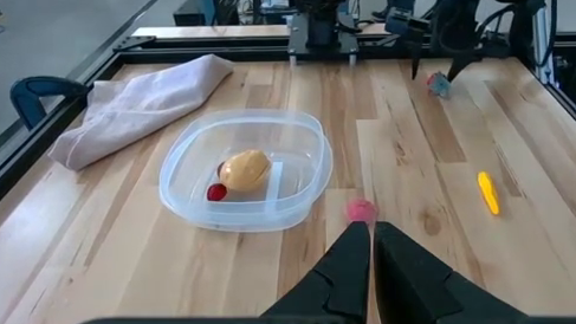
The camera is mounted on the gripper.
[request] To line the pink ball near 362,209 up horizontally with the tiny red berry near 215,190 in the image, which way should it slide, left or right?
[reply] left
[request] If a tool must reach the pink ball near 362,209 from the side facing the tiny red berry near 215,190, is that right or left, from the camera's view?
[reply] left
